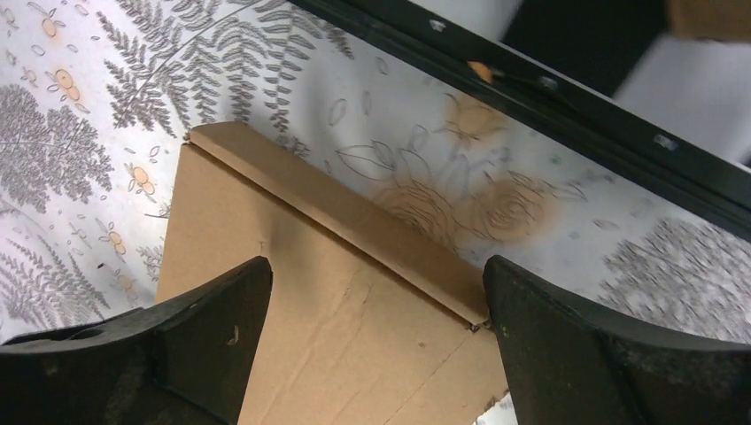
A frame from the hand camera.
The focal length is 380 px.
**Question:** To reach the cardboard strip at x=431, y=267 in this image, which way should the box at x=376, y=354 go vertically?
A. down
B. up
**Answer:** B. up

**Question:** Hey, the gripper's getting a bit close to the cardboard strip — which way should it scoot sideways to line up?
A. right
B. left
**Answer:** A. right

